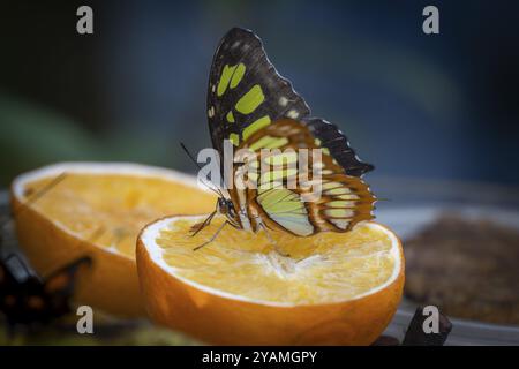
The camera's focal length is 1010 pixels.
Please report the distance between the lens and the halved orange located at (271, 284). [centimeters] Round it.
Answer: 27 centimeters
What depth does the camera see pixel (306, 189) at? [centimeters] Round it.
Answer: 29 centimeters
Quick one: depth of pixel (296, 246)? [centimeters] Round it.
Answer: 29 centimeters
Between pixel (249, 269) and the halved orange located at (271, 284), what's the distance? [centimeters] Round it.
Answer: 1 centimeter
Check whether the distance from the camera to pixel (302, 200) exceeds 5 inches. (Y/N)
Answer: Y
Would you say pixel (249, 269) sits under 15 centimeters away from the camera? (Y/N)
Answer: N
